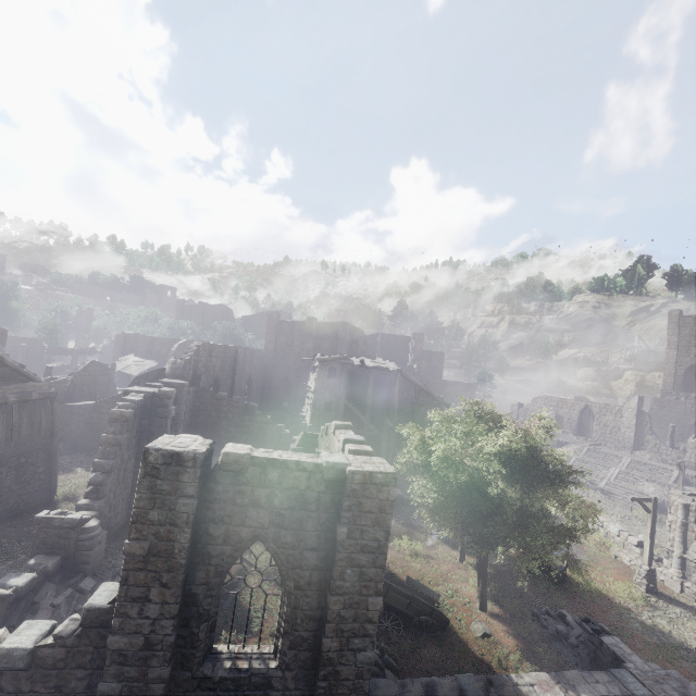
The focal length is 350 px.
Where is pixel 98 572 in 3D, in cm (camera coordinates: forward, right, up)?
(1295, -928, -835)

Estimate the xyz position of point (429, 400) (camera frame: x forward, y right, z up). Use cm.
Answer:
(3206, 746, -486)

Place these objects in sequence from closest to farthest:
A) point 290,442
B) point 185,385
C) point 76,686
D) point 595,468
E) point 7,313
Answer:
point 76,686 < point 185,385 < point 290,442 < point 595,468 < point 7,313

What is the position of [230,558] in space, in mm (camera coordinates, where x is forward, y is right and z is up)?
(8312, -2818, -5026)

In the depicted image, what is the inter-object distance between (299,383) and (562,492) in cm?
3468

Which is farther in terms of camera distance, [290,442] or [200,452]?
[290,442]

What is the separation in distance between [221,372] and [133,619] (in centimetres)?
2486

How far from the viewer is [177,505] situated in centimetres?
781

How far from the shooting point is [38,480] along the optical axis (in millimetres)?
16859

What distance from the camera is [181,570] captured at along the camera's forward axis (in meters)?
7.80

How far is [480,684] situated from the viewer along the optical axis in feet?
31.8

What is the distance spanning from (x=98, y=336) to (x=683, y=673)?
92.7 metres

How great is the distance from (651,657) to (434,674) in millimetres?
9513

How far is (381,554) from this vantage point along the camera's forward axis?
8602 mm

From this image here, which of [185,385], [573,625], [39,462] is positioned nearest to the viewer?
[573,625]

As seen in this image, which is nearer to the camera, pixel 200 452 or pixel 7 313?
pixel 200 452

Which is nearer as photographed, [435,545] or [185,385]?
[435,545]

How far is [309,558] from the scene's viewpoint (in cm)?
861

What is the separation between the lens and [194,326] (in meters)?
62.6

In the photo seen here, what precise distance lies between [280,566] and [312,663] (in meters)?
2.56

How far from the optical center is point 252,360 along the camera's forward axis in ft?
128

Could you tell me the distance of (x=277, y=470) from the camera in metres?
8.55

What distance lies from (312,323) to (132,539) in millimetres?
36940
